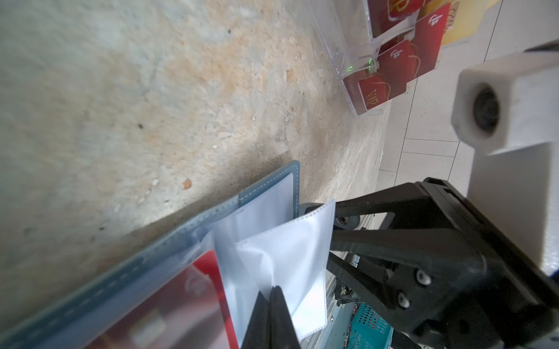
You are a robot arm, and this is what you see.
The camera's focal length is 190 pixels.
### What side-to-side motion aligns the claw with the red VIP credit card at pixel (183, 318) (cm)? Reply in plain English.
Should be 3.3 centimeters to the left.

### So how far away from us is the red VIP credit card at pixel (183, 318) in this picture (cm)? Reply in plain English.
I'd estimate 7.6 centimeters.

